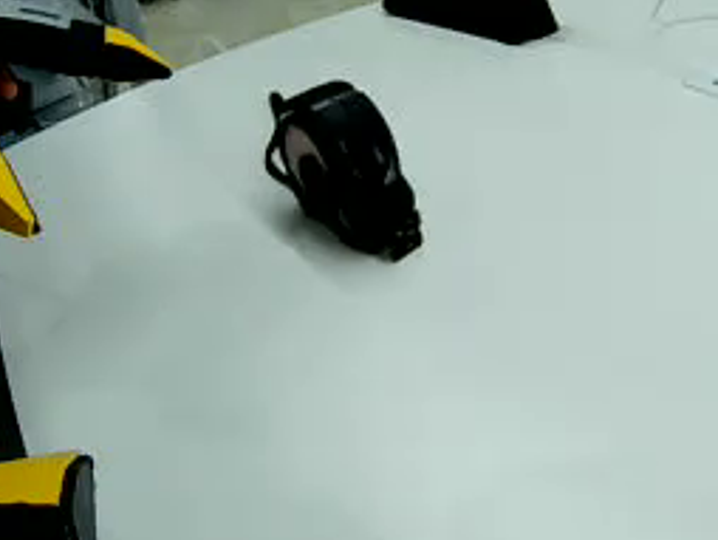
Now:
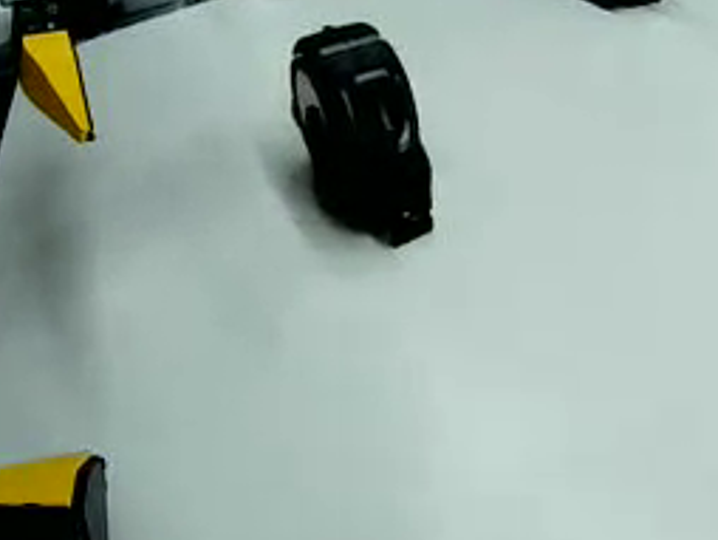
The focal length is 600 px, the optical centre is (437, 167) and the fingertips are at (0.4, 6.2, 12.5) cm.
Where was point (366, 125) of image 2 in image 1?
[361, 163]
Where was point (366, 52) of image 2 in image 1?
[351, 103]
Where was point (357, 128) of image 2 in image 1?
[354, 167]
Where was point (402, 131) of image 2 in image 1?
[389, 165]
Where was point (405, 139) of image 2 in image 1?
[390, 173]
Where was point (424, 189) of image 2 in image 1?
[410, 211]
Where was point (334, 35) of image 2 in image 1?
[318, 93]
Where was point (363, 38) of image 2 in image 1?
[343, 92]
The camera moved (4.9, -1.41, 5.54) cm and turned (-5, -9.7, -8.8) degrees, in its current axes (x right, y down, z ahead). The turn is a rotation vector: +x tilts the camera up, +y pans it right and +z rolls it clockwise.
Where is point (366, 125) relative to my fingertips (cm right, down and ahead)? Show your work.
Same point in image 1: (361, 163)
Lens distortion: small
Without the rotation = (361, 163) rotated by (5, 9.7, 8.8) degrees = (468, 107)
Shift in x = 468 − 366 = 102 px
Pixels from centre = 468 − 437 = 31 px
Depth = (focal length × move right − pixels from centre × move ahead) / shift = (600 × 4.9 − 31 × 5.54) / 102 = (2940 − 171.74) / 102 = 2768.26 / 102 = 27.1 cm
Right of the camera = (x − centre x) × depth / focal length = (366 − 437) × 27.1 / 600 = -3.2 cm
Down from the camera = (y − centre y) × depth / focal length = (125 − 167) × 27.1 / 600 = -1.9 cm
From the fingertips = (right, down, depth) − fingertips = (-3.2, -1.9, 27.1) − (0.4, 6.2, 12.5) = (-3.6, -8.1, 14.6) cm
Between the fingers? no
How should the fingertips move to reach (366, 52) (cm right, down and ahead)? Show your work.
Same point in image 1: (351, 103)
Lens distortion: small
Without the rotation = (351, 103) rotated by (5, 9.7, 8.8) degrees = (467, 46)
Shift in x = 467 − 366 = 101 px
Pixels from centre = 467 − 437 = 30 px
Depth = (focal length × move right − pixels from centre × move ahead) / shift = (600 × 4.9 − 30 × 5.54) / 101 = (2940 − 166.2) / 101 = 2773.8 / 101 = 27.5 cm
Right of the camera = (x − centre x) × depth / focal length = (366 − 437) × 27.5 / 600 = -3.3 cm
Down from the camera = (y − centre y) × depth / focal length = (52 − 167) × 27.5 / 600 = -5.3 cm
From the fingertips = (right, down, depth) − fingertips = (-3.3, -5.3, 27.5) − (0.4, 6.2, 12.5) = (-3.7, -11.5, 15.0) cm
Between the fingers? no
